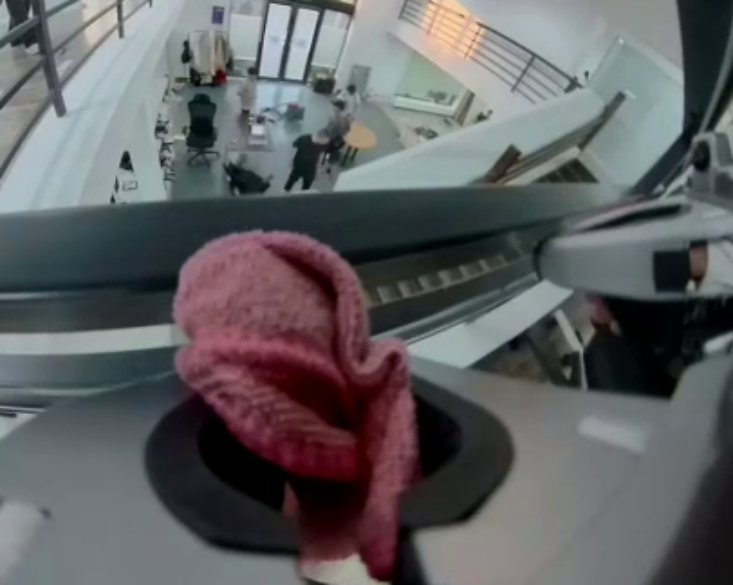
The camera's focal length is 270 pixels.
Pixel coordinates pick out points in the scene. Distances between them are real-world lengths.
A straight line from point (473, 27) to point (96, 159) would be 699.5 cm long.
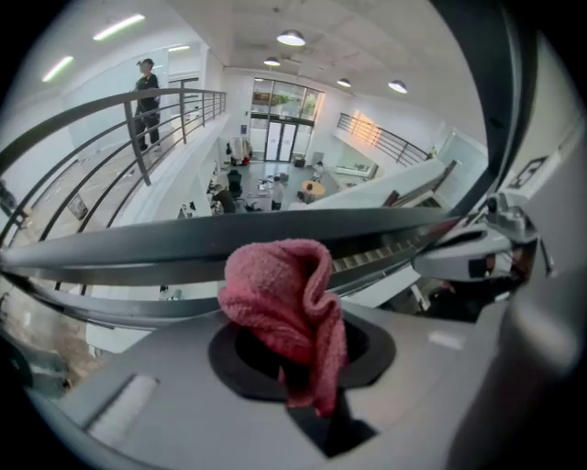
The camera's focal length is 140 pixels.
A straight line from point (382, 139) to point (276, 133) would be 478.3 cm long.
